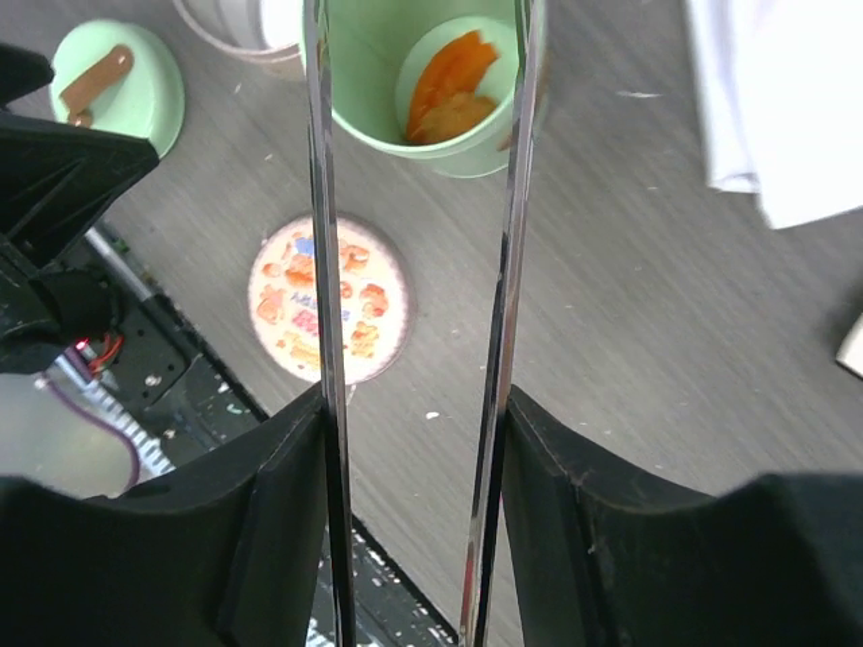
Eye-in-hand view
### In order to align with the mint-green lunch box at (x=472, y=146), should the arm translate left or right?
Right.

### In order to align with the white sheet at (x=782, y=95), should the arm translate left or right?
Right.

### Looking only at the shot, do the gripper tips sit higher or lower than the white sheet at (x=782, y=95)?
Lower.

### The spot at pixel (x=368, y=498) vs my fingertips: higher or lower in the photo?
Lower.

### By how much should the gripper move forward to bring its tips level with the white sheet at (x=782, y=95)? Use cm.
22.4 cm.

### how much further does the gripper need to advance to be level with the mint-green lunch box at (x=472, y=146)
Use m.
0.137 m.

